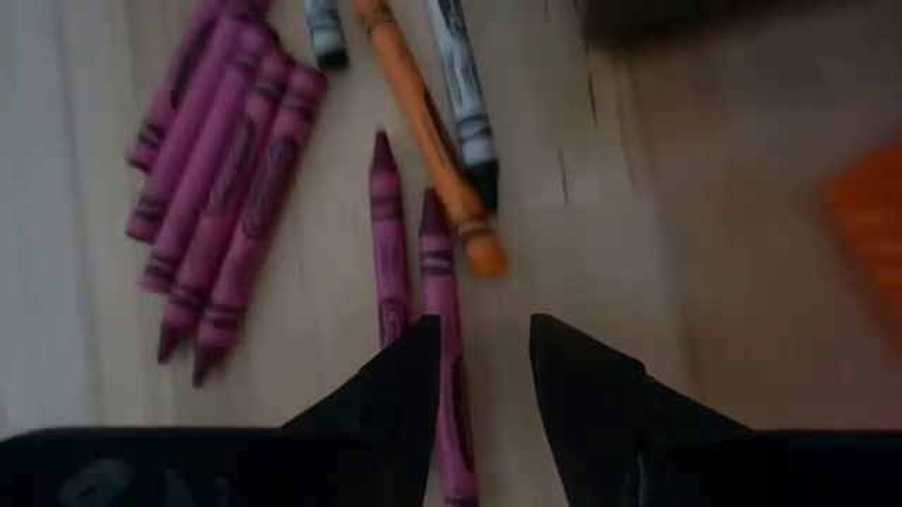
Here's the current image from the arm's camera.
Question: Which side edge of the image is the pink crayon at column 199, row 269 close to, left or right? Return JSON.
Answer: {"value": "left"}

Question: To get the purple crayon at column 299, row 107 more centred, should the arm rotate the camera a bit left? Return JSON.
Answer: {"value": "yes"}

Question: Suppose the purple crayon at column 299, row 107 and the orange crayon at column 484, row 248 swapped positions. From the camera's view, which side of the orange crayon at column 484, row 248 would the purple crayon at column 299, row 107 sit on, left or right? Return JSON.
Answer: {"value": "right"}

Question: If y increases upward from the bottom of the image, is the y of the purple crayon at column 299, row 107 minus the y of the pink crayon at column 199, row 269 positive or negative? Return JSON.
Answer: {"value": "positive"}

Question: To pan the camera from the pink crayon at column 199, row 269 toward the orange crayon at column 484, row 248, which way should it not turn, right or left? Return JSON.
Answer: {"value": "left"}

